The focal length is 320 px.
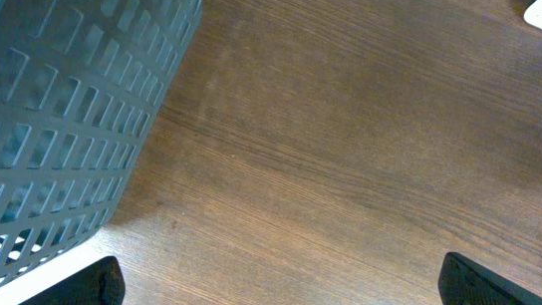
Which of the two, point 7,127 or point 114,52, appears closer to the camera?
point 7,127

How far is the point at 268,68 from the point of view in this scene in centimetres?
40.1

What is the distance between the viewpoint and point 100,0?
20.0cm

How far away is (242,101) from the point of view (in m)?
0.399

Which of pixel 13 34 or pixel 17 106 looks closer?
pixel 13 34

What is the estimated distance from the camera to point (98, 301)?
0.275ft

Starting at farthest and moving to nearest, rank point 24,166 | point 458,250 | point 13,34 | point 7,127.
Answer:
point 458,250 > point 24,166 > point 7,127 > point 13,34

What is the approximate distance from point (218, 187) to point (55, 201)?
174 millimetres

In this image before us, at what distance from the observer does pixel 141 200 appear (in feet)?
1.288

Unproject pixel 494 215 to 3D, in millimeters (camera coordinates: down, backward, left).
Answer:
(75, -371, -266)

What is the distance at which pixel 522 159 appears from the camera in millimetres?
375

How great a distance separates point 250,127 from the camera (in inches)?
15.56

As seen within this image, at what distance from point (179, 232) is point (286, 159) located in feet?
0.504

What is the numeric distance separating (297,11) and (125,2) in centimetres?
23.6

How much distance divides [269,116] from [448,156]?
222 mm

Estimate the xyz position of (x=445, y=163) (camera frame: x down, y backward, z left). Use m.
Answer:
(0.014, -0.380, -0.210)

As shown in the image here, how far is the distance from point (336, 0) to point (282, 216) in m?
0.277

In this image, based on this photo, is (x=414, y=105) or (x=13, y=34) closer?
(x=13, y=34)

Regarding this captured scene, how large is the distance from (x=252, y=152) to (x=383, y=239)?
187 millimetres

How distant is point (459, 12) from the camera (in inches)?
15.59

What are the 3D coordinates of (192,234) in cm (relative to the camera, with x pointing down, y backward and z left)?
(9.8, -38.6, 9.3)

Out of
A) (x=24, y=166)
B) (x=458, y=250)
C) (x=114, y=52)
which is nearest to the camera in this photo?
(x=24, y=166)

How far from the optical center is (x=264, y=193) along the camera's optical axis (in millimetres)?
387
